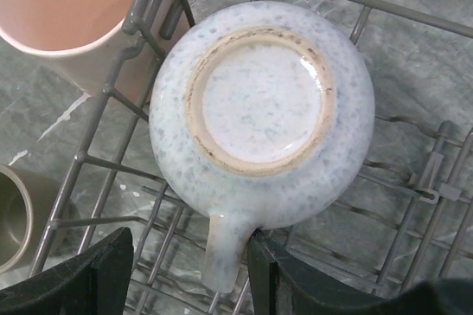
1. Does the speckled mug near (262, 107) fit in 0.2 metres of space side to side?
Yes.
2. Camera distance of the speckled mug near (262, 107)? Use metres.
0.120
